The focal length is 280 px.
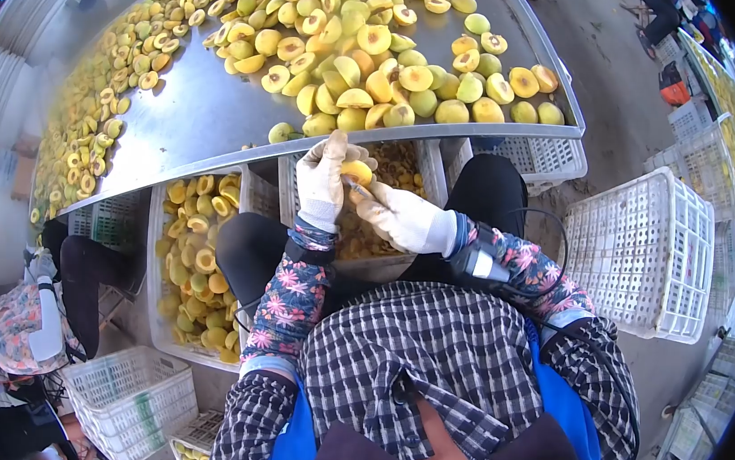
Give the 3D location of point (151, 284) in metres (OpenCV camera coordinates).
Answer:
(-0.632, 0.162, 0.615)

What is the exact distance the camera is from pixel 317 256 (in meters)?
0.34

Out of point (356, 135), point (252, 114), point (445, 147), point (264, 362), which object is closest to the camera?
point (264, 362)

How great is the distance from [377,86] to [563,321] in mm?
431

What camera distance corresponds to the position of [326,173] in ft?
1.01

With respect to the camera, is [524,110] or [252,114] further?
[252,114]

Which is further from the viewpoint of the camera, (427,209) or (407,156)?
(407,156)

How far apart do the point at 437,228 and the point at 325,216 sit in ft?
0.43

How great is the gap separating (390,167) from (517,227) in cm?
41.8

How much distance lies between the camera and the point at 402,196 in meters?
0.33

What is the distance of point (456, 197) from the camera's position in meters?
0.48

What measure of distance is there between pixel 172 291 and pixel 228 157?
0.53m

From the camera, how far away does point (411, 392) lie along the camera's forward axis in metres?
0.21

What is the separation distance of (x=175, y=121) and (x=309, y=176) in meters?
0.49

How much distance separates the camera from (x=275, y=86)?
452mm

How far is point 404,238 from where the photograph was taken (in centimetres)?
31.5

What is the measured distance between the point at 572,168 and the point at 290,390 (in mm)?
789

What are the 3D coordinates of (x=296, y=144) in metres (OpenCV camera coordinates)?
(-0.114, -0.138, 0.423)

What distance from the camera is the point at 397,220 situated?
0.31 metres

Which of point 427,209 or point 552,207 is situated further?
point 552,207

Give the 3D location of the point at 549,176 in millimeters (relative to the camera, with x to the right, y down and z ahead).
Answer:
(448, -131, 563)

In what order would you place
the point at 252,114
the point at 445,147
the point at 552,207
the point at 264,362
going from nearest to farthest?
the point at 264,362
the point at 252,114
the point at 445,147
the point at 552,207

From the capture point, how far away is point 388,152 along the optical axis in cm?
79.9
